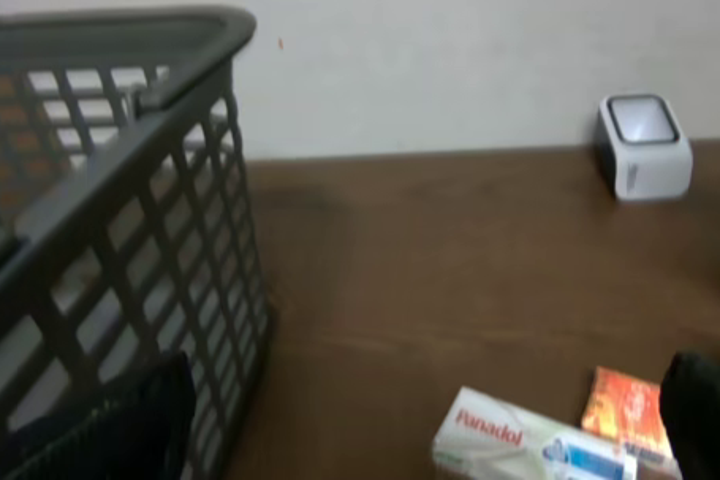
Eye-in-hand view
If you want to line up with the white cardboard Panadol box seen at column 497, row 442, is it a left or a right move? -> Right, no doubt.
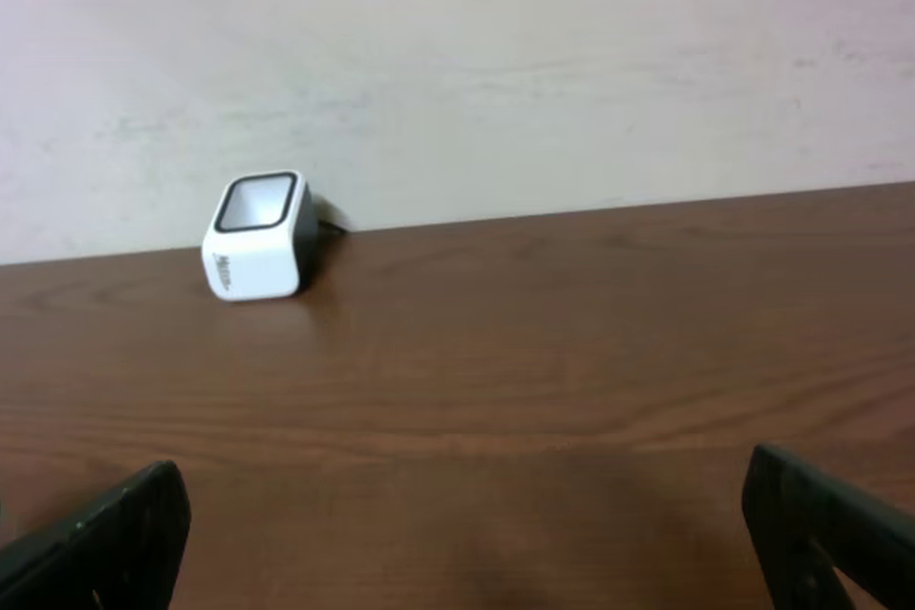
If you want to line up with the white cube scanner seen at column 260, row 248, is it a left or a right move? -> Left, no doubt.
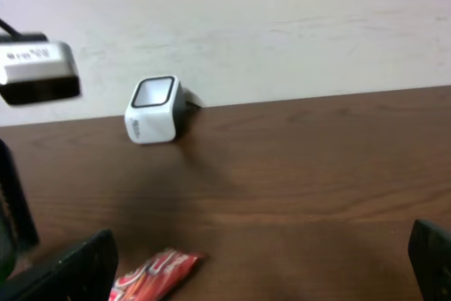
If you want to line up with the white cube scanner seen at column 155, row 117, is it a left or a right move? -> Left, no doubt.
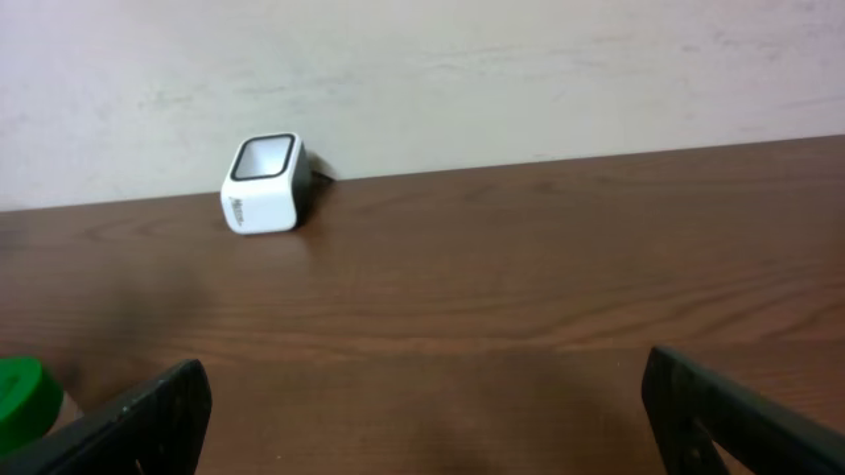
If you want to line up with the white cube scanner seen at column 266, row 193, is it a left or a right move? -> Left, no doubt.
